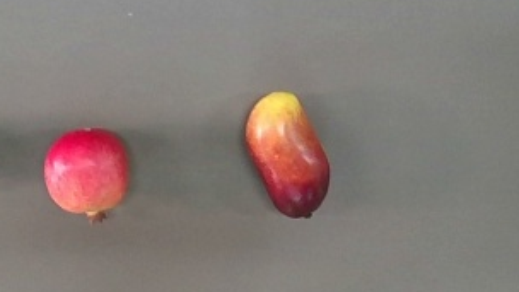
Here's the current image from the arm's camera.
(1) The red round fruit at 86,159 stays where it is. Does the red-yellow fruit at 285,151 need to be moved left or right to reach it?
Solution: Left.
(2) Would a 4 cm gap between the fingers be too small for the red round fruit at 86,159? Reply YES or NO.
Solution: YES.
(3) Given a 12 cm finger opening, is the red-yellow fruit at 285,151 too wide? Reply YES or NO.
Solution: NO.
